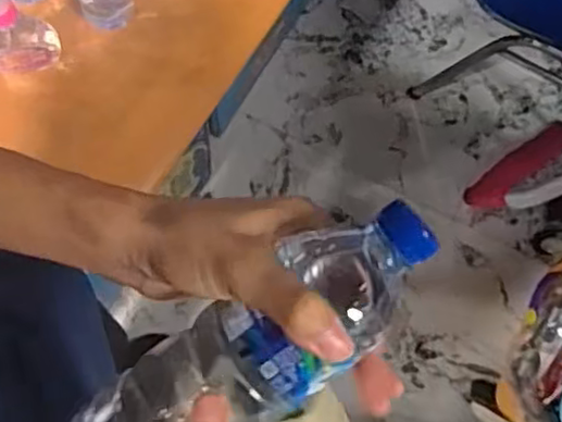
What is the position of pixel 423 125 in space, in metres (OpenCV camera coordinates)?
(0.348, -0.217, 1.797)

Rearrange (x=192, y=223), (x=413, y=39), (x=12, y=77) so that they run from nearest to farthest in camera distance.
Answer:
(x=192, y=223) < (x=12, y=77) < (x=413, y=39)

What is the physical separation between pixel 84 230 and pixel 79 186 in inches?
1.03

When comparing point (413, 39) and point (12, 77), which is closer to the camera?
point (12, 77)

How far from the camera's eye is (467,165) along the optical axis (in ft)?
5.866

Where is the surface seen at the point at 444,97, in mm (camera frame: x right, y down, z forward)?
(406, -291, 1823)

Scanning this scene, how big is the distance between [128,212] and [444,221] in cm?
146.9

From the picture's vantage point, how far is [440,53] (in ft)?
6.029

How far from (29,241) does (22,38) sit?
508 mm

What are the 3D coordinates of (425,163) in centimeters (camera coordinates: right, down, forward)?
(34.6, -12.2, 177.8)

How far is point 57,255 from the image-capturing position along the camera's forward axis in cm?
41.1

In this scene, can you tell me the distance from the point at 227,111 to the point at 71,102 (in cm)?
85.5

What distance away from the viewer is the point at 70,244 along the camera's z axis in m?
0.394

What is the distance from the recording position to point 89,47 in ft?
2.937

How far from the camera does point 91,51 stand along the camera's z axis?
0.894m

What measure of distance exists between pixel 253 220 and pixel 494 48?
119.1 centimetres

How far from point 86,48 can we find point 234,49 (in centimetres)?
19.4

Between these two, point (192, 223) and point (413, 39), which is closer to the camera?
point (192, 223)

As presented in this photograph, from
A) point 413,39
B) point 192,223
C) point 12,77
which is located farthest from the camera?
point 413,39

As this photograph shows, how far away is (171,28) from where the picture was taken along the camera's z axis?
0.903 metres

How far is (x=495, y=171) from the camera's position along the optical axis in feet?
5.829

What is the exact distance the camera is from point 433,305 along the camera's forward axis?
68.11 inches
